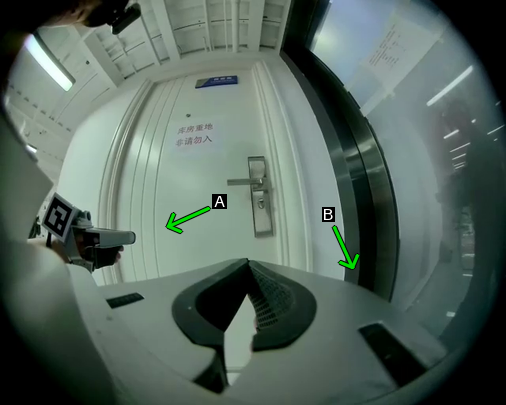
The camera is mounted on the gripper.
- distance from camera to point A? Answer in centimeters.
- Around 43.1 cm
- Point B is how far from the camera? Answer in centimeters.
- Around 37.8 cm
